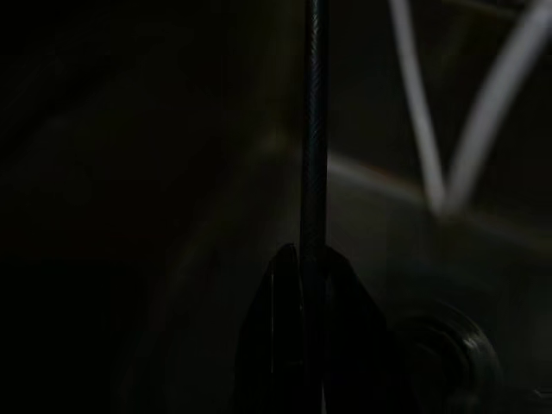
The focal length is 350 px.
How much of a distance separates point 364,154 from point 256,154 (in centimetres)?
10.3

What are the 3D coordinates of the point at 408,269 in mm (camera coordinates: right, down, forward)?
(119, 62, 312)

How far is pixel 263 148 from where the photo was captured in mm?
329

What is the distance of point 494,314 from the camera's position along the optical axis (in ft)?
0.991

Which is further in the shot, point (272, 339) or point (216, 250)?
point (216, 250)

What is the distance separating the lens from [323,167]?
9.3 centimetres

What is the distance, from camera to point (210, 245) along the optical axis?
0.300 metres

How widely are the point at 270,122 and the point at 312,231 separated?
0.777 feet

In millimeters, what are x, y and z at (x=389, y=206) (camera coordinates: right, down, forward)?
(109, 5, 335)

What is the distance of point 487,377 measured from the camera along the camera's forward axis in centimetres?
27.4

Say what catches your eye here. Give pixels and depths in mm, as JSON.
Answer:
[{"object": "chopstick", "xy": [312, 129], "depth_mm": 91}]

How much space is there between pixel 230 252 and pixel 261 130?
0.369 ft

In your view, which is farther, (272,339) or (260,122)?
(260,122)

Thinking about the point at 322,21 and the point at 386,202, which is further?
the point at 386,202

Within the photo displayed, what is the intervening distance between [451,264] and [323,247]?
0.275 meters

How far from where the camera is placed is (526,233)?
329mm

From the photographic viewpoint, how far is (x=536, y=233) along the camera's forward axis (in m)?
0.326

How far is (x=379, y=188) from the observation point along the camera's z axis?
1.112ft
